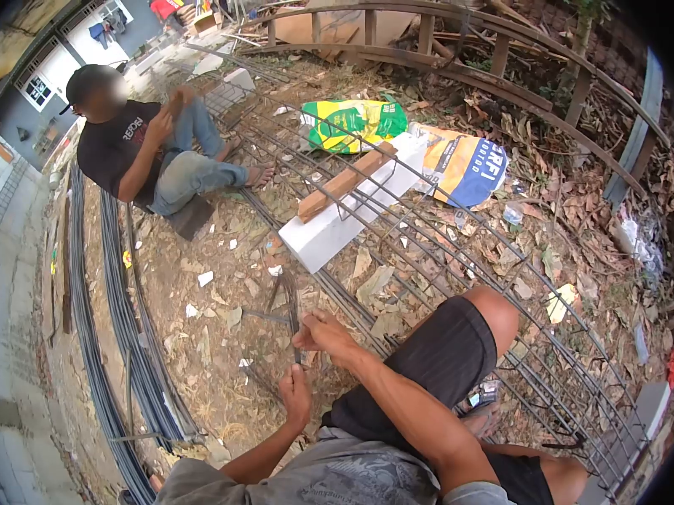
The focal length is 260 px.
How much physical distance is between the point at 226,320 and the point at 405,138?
0.910 meters

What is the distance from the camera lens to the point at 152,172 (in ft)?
2.567

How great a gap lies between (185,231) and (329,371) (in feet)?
2.754

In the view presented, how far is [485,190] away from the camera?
845 millimetres

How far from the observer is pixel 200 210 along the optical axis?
1005 mm

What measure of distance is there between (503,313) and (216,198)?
1.173 metres

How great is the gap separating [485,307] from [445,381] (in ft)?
0.428

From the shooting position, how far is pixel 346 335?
0.436m

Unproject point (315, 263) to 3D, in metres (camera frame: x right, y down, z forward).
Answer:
(-0.069, 0.035, 0.811)

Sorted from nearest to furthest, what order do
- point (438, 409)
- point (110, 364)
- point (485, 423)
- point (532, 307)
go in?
point (438, 409) < point (485, 423) < point (532, 307) < point (110, 364)

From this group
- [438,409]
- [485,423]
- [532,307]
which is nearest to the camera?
[438,409]

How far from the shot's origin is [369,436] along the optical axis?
391mm

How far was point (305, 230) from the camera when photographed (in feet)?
2.385

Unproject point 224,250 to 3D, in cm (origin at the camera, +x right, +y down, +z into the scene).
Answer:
(-47.0, -1.3, 101.2)

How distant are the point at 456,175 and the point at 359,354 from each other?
0.803m

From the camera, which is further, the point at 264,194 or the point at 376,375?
the point at 264,194

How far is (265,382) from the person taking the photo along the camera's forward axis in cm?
74.3

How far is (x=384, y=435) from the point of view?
0.386 m

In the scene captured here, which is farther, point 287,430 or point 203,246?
point 203,246

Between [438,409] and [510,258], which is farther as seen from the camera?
[510,258]

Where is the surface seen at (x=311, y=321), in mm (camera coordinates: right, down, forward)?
(-46, 127, 467)

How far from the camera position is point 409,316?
0.766 metres

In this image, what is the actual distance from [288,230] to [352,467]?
0.612m
